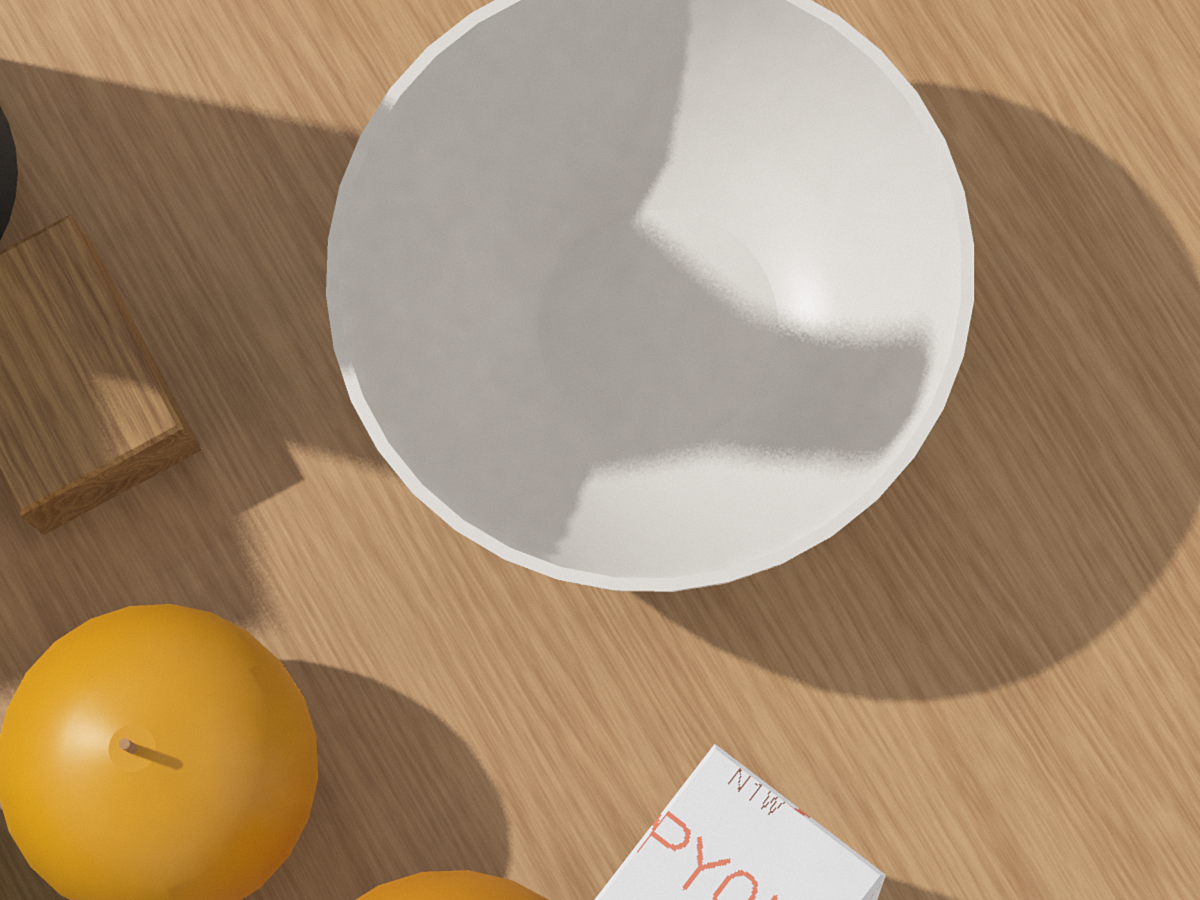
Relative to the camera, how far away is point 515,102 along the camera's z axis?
0.915 meters

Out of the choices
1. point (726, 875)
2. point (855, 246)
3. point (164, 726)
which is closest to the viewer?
point (726, 875)

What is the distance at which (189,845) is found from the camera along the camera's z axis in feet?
2.792

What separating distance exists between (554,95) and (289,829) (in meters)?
0.193

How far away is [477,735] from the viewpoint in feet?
3.003

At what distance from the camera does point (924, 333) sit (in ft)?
2.925

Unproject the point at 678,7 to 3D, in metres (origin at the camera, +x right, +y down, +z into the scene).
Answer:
(0.019, -0.107, 0.899)

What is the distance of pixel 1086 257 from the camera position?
93.0cm

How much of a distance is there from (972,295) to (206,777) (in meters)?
0.209

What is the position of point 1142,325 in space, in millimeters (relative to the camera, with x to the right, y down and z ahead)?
(135, -31, 926)

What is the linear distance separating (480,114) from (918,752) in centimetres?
19.0

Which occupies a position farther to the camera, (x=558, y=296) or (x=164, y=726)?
(x=558, y=296)

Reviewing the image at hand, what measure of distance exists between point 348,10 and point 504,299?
88 mm

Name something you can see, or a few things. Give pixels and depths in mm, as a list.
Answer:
- block [76, 383]: 905 mm

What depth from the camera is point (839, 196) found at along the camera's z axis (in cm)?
91.7

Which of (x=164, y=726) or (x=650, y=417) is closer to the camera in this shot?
(x=164, y=726)

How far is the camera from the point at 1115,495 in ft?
3.013

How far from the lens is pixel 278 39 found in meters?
0.951
